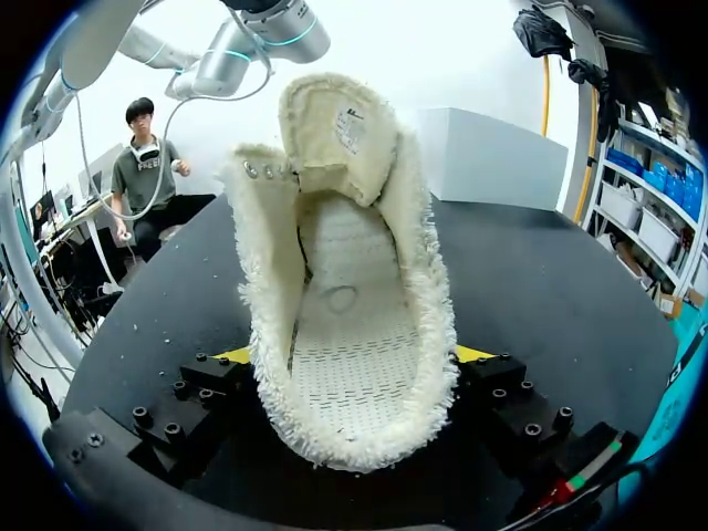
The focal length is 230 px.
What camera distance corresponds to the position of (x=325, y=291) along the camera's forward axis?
5.30 inches

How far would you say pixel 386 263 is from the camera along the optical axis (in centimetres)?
14.0

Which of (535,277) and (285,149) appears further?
(535,277)

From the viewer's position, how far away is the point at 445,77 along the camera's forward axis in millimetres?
1013

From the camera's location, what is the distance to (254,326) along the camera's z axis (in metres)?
0.077

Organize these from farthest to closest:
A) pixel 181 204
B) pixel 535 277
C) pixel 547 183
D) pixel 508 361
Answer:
pixel 181 204, pixel 547 183, pixel 535 277, pixel 508 361

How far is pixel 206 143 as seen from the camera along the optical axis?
1.173m

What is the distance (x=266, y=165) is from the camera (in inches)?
4.67

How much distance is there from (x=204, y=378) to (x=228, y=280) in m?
0.116

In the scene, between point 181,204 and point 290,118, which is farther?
point 181,204

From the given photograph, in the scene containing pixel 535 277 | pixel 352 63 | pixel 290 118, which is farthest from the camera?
pixel 352 63

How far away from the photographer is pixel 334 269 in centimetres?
14.3

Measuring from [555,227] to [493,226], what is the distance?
0.502ft

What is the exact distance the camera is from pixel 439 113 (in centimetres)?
27.3

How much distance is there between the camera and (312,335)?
0.109m

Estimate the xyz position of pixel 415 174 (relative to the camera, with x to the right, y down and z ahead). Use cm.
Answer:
(2.6, -3.8, 9.3)

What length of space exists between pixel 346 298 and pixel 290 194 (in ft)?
0.243

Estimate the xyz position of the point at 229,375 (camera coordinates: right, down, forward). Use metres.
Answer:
(-0.044, 0.039, 0.066)

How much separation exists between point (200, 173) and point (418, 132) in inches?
61.46

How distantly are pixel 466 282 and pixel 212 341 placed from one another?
18.1 centimetres

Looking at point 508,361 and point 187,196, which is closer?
point 508,361

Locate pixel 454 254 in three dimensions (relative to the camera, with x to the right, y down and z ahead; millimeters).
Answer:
(89, -7, 199)
